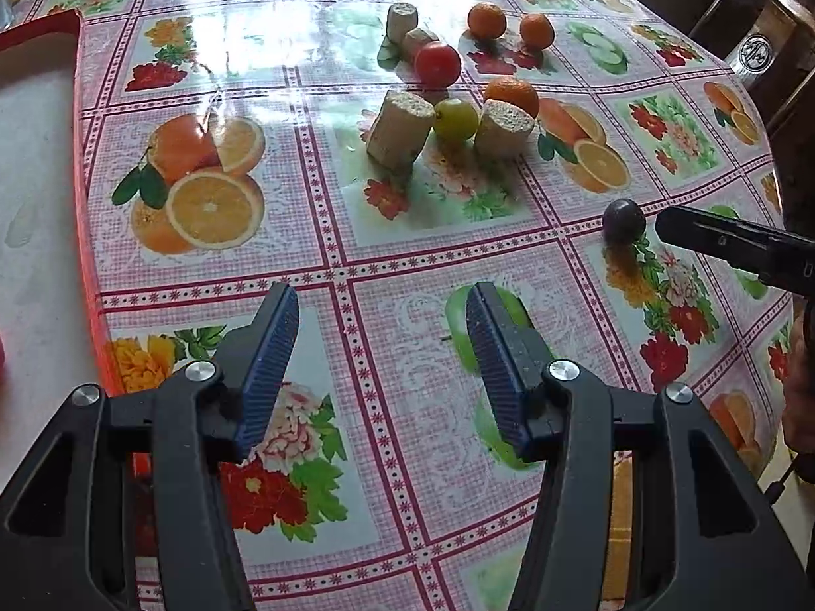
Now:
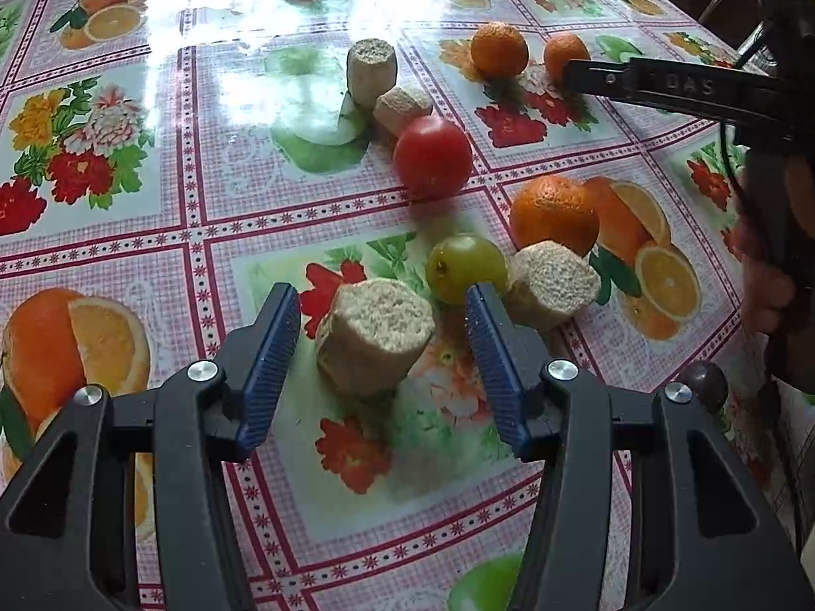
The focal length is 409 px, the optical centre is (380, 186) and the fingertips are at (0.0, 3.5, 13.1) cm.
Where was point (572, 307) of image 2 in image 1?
[515, 130]
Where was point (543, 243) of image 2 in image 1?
[499, 102]
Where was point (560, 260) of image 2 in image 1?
[509, 108]
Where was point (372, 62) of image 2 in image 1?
[403, 14]
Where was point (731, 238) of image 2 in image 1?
[665, 158]
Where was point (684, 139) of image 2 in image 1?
[629, 91]
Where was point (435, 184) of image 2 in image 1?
[438, 77]
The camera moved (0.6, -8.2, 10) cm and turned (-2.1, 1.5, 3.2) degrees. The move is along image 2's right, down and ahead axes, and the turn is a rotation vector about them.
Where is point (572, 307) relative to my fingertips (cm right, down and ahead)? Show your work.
Same point in image 1: (515, 130)
Lens distortion: too large to triangulate
Depth by eye ≈ 11.6 cm
Right of the camera ≈ 6.1 cm
Down from the camera ≈ 3.9 cm
From the fingertips = (right, down, depth) − fingertips = (6.1, 3.9, 11.6) − (0.0, 3.5, 13.1) = (6.1, 0.4, -1.5) cm
Between the fingers? no
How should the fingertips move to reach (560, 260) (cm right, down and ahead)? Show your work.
Same point in image 1: (509, 108)
Lens distortion: too large to triangulate
Depth by eye ≈ 12.3 cm
Right of the camera ≈ 5.9 cm
Down from the camera ≈ 2.4 cm
From the fingertips = (right, down, depth) − fingertips = (5.9, 2.4, 12.3) − (0.0, 3.5, 13.1) = (5.9, -1.1, -0.8) cm
Between the fingers? no
